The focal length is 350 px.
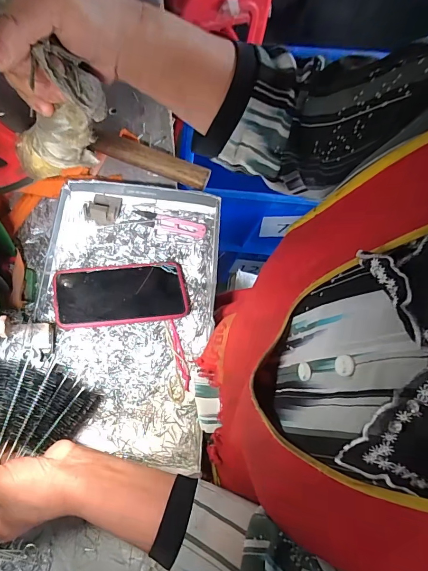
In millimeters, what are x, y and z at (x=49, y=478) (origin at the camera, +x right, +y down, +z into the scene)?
(-131, 154, 239)

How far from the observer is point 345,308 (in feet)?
0.776

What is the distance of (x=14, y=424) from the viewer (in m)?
0.259

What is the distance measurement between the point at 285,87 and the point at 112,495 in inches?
14.72

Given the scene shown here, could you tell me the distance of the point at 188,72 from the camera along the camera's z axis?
0.302m

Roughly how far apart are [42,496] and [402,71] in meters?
0.393

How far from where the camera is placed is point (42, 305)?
1.283 ft

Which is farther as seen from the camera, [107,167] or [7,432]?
[107,167]

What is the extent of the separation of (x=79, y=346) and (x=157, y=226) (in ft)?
0.647

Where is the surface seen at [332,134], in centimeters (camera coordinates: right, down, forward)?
(8.3, -11.5, 32.7)

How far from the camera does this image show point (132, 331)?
420mm

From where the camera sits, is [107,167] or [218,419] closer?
[218,419]

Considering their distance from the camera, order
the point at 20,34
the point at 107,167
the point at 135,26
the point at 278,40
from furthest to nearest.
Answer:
the point at 278,40
the point at 107,167
the point at 135,26
the point at 20,34

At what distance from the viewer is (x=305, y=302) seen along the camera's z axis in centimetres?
26.9

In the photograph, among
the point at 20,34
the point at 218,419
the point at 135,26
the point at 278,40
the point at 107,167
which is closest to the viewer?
the point at 20,34

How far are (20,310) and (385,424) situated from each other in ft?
1.113

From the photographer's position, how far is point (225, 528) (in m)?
0.270

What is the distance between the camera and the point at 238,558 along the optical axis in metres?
0.259

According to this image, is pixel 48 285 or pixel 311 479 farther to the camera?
pixel 48 285

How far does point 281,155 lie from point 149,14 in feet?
0.546

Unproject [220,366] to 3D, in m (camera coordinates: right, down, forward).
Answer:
(-0.001, 0.088, 0.368)

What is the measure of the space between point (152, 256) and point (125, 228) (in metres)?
0.055

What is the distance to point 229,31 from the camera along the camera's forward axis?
1.115 metres
